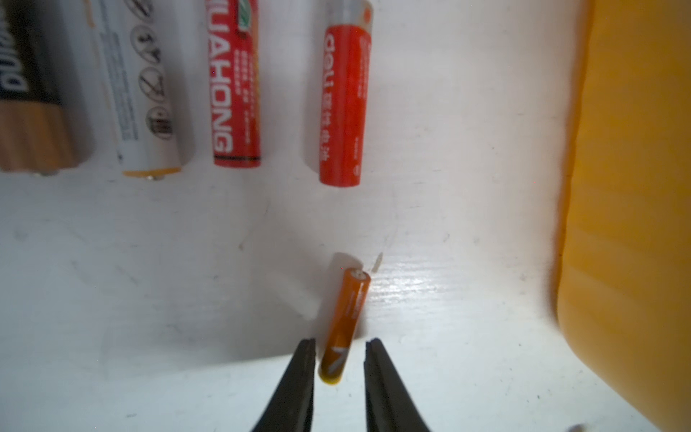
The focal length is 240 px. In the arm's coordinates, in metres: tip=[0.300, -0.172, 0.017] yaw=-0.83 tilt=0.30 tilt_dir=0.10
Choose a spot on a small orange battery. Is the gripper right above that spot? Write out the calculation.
Small orange battery: at (347, 310)
Spot straight below the gripper: (342, 349)
Offset right in the image ≈ 0.002 m
Offset up in the image ≈ 0.017 m
Image right, in the arm's axes = (cos(yaw), sin(yaw)) = (cos(-0.83), sin(-0.83)) = (0.675, -0.738)
Image up, in the arm's axes = (-sin(yaw), cos(yaw)) = (0.738, 0.675)
Move = offset right * image right + offset up * image up = 0.002 * (0.675, -0.738) + 0.017 * (0.738, 0.675) = (0.014, 0.010) m
Target = tip + move = (0.300, -0.172) + (0.014, 0.010) = (0.314, -0.162) m
Distance to move = sqrt(0.014^2 + 0.010^2) = 0.017 m
Lined up (within 0.02 m)? 0.017 < 0.02, so yes
